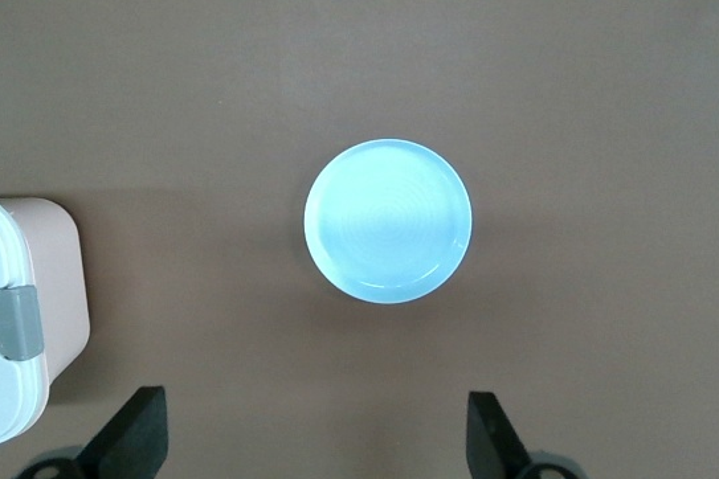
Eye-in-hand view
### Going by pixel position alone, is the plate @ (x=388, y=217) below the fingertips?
No

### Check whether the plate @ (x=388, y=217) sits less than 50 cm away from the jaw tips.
Yes

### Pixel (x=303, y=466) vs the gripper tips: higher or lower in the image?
Lower

